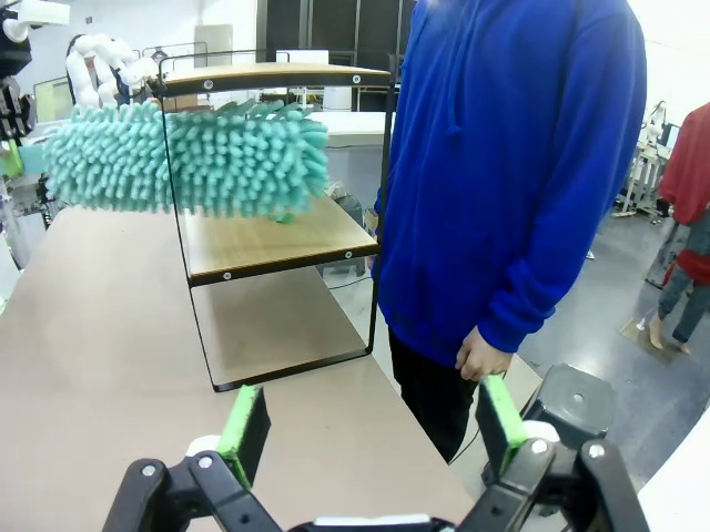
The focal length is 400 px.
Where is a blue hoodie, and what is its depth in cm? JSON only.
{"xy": [521, 105], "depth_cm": 41.9}
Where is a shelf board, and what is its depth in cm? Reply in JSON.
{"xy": [235, 246], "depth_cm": 41.7}
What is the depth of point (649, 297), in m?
2.22
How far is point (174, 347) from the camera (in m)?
0.50
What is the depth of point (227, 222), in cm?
46.9
